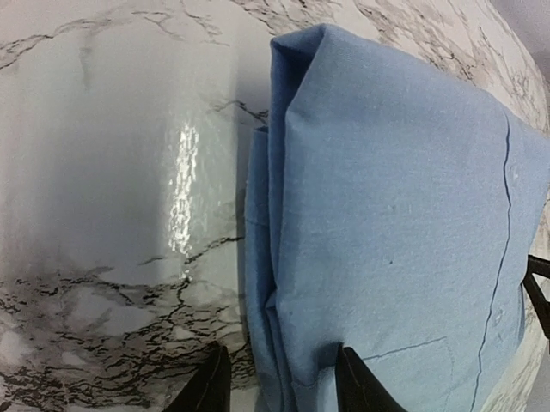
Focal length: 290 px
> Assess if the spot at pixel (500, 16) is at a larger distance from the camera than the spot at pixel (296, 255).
yep
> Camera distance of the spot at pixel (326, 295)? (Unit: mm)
99 millimetres
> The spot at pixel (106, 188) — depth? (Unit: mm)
77 millimetres
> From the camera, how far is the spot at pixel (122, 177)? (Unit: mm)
79 millimetres
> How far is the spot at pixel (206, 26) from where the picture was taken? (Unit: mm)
87 millimetres
